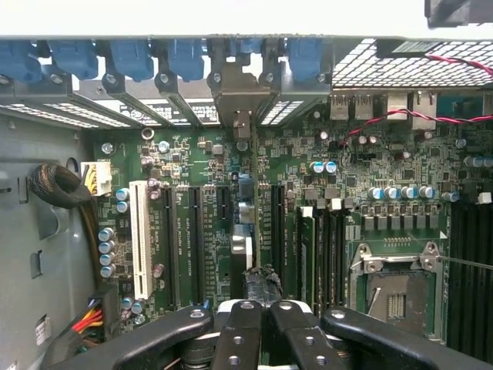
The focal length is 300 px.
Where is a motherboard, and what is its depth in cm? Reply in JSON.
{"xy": [343, 212], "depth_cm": 22.3}
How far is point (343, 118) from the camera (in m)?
0.214
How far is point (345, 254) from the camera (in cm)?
23.5
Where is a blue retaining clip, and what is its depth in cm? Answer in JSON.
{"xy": [131, 54], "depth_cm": 10.2}
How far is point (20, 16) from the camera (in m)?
0.074
